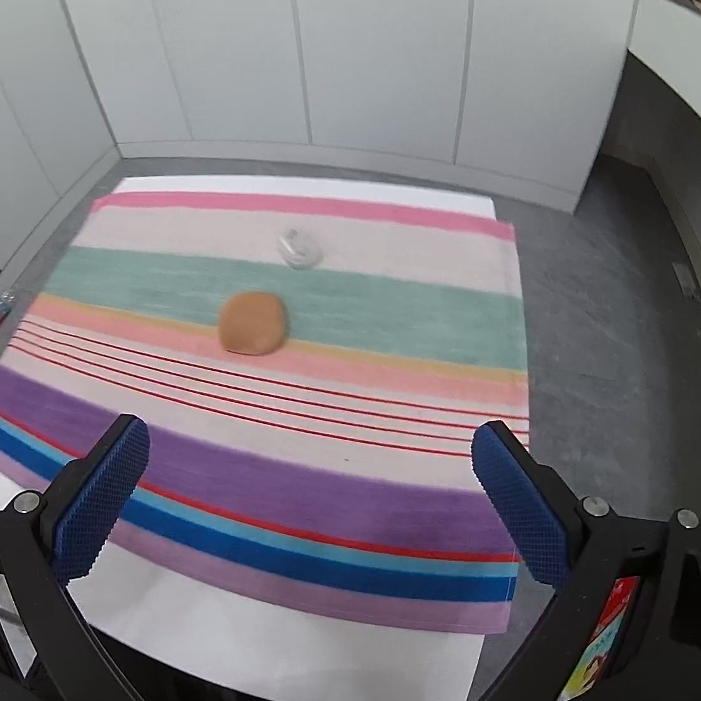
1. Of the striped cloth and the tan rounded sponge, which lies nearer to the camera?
Closer: the striped cloth
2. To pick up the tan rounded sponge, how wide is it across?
Maybe 0.063 m.
